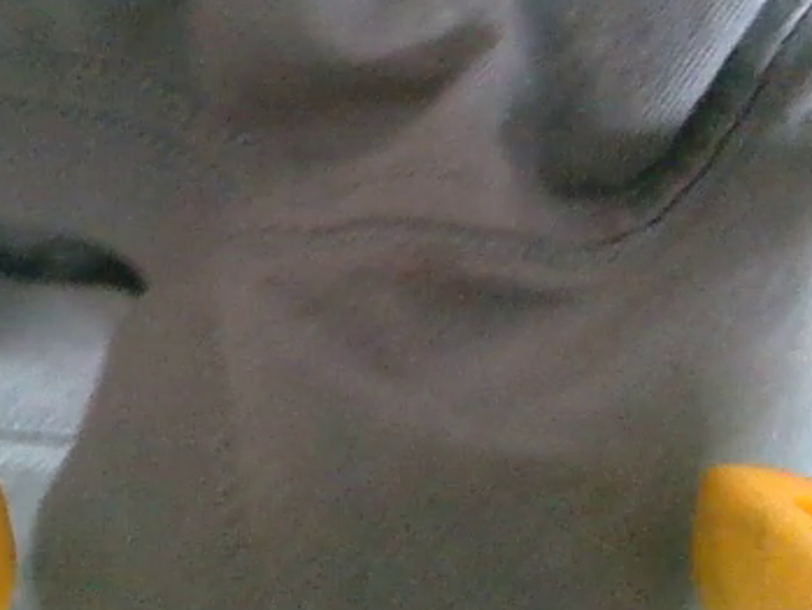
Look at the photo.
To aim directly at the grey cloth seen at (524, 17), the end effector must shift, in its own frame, up.
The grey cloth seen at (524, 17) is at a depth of 11.5 centimetres.
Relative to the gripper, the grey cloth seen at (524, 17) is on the right.
